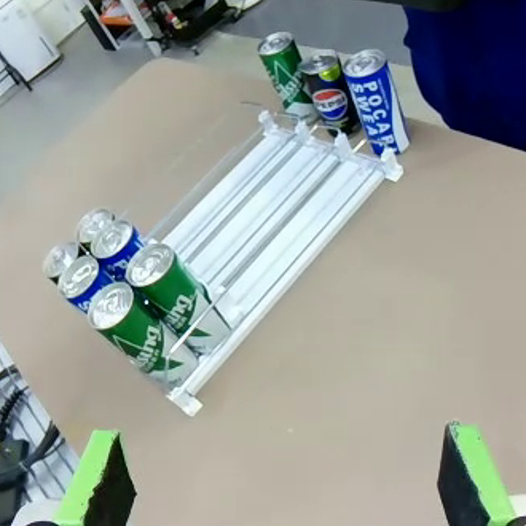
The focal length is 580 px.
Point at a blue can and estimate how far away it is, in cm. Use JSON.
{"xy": [85, 278], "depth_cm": 56.0}
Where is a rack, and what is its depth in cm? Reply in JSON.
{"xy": [273, 203], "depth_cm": 72.9}
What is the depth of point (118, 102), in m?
1.089
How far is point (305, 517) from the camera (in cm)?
47.8
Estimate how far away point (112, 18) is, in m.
3.224
